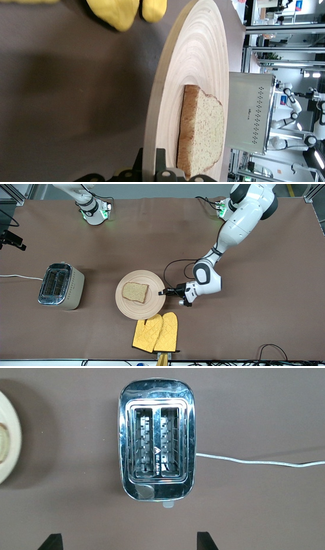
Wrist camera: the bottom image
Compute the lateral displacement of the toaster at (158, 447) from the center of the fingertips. 4.0 cm right
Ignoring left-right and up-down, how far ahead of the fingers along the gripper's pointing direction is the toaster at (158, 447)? about 30.6 cm
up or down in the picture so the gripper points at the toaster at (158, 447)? up
